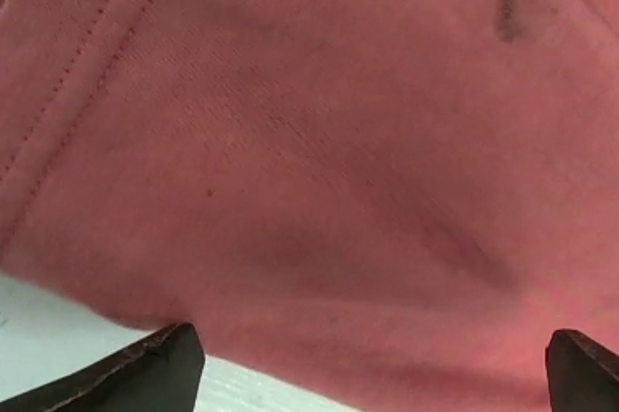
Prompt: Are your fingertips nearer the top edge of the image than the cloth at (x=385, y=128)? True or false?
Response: false

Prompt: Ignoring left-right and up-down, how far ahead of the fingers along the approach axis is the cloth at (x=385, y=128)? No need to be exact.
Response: 3 centimeters

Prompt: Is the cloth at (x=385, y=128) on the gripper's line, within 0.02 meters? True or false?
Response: false

